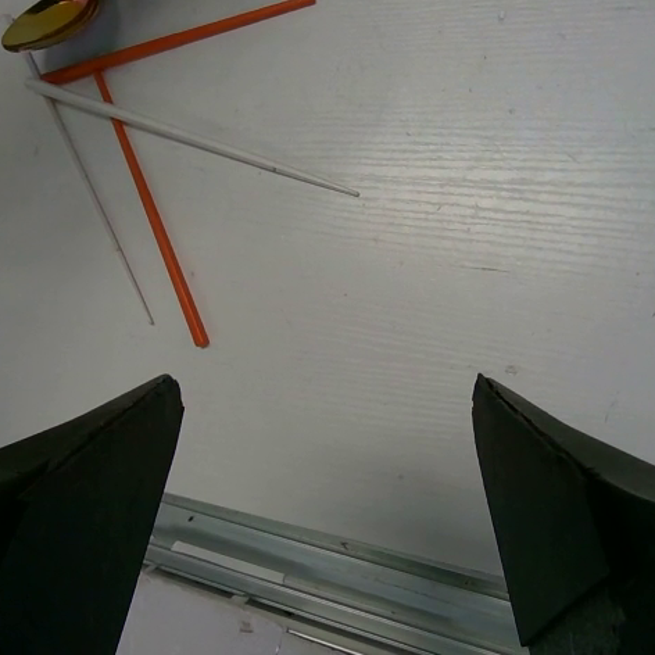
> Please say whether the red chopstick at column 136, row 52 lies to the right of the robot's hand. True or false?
false
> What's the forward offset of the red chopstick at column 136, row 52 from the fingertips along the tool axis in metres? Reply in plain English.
Roughly 0.263 meters ahead of the tips.
